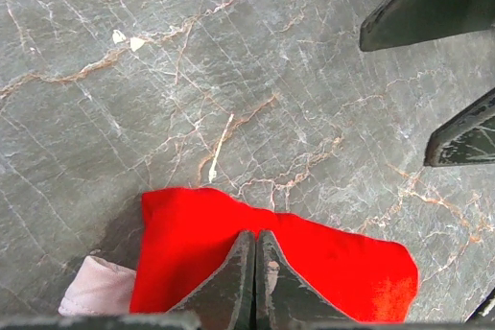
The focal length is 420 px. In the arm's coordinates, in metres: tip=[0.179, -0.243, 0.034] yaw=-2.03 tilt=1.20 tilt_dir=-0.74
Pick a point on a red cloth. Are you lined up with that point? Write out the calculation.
Red cloth: at (358, 269)
Going straight down, the gripper lands at: (218, 246)
Error right in the image ≈ 0.042 m
Error up in the image ≈ -0.010 m
Image right, in the arm's axes = (cos(yaw), sin(yaw)) = (cos(-2.03), sin(-2.03)) = (-0.443, -0.896)
Image up, in the arm's axes = (-sin(yaw), cos(yaw)) = (0.896, -0.443)
Move = error right × image right + error up × image up = 0.042 × (-0.443, -0.896) + (-0.010) × (0.896, -0.443) = (-0.028, -0.033) m
New position = tip + move = (0.179, -0.243) + (-0.028, -0.033) = (0.151, -0.276) m
Length of the move = √((-0.028)² + (-0.033)²) = 0.043 m
Lined up (within 0.02 m)? 0.043 ≥ 0.02, so no
